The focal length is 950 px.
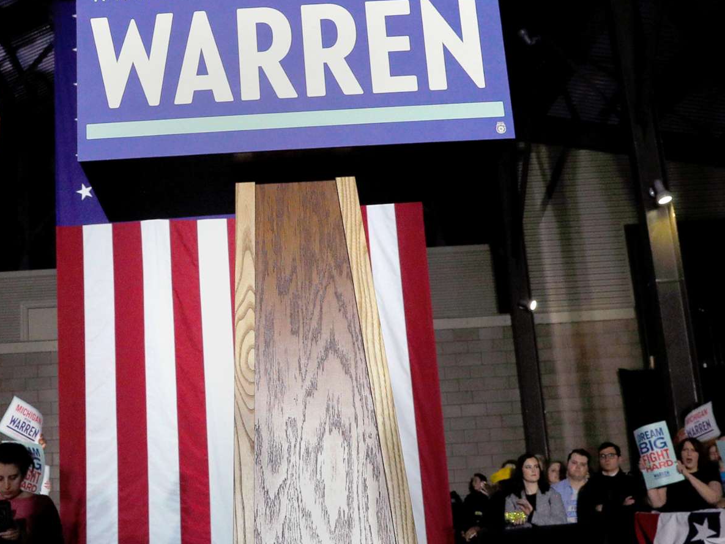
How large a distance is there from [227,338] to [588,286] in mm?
10106

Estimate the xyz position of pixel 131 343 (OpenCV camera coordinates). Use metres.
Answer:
(-0.77, 0.24, 3.12)

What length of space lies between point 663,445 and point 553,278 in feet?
24.4

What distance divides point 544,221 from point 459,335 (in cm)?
190

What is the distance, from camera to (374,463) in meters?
0.93

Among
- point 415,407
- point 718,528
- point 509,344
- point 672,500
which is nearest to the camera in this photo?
point 415,407

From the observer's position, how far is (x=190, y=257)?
127 inches

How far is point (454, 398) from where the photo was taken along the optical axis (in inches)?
491

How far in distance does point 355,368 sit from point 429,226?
1278 centimetres

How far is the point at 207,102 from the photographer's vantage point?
1006 millimetres

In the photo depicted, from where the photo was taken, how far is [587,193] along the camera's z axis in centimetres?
1303

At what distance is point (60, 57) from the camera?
21.0ft

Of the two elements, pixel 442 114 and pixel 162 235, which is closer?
pixel 442 114

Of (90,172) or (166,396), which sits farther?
(166,396)

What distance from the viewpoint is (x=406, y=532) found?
92cm

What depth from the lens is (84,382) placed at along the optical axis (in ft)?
10.1

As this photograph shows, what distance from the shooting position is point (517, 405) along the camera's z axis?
12.5 m

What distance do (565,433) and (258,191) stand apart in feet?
38.4

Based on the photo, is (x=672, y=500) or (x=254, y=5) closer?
(x=254, y=5)

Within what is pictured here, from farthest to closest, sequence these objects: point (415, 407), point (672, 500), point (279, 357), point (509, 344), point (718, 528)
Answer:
point (509, 344) > point (672, 500) > point (718, 528) > point (415, 407) > point (279, 357)

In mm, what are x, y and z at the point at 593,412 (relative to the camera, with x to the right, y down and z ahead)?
(2767, 1698, 12346)

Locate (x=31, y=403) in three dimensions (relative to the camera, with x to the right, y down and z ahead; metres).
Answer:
(-4.25, 1.71, 11.80)

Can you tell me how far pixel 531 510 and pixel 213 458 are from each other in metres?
4.06
